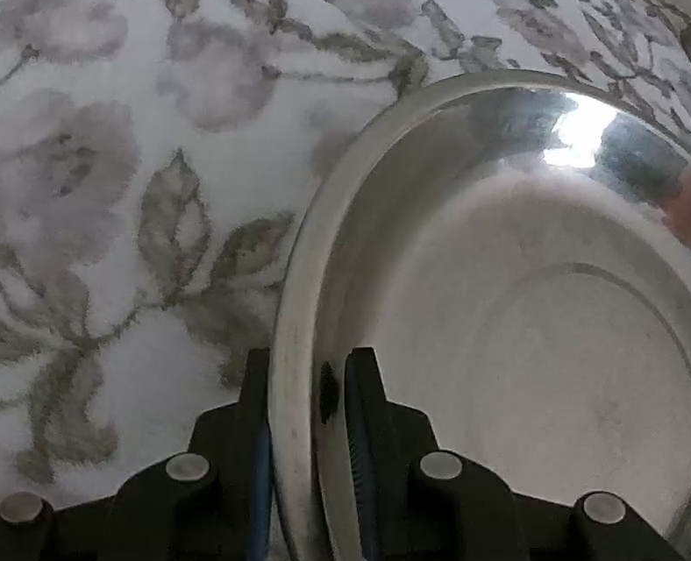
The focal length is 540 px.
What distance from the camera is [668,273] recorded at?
0.663ft

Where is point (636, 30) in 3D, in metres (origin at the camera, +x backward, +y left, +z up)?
(-0.370, -0.251, 0.202)

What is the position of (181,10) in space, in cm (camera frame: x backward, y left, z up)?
(-21.6, 7.4, 12.3)

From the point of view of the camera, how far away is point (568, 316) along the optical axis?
182 mm

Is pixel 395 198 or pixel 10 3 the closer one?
pixel 395 198

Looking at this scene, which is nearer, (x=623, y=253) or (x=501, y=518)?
(x=501, y=518)

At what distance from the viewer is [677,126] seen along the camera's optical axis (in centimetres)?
31.8

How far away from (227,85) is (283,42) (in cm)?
4.0

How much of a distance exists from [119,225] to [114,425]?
0.07 metres

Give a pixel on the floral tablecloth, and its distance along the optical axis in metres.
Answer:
(1, 116), 0.168 metres

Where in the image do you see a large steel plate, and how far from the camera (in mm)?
(553, 326), 178 mm

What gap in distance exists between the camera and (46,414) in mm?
138

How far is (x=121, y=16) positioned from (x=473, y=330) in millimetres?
197

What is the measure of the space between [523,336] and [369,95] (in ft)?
0.41

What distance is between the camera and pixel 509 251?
0.18 metres

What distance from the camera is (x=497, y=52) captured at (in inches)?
10.93

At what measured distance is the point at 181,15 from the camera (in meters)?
0.21

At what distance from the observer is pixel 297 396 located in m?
0.10

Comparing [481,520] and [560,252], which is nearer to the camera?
[481,520]
